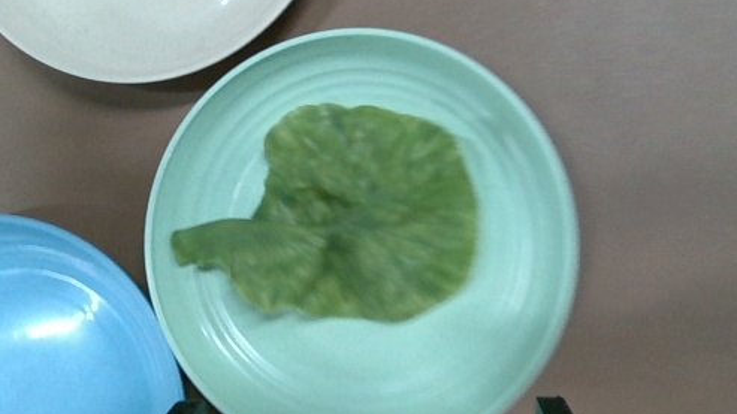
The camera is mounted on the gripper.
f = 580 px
In the photo, the blue plate at (53, 369) appears, relative to the crinkled green lettuce leaf, more to the left.
The way the blue plate at (53, 369) must go, vertically in the frame, to land at the crinkled green lettuce leaf is up.
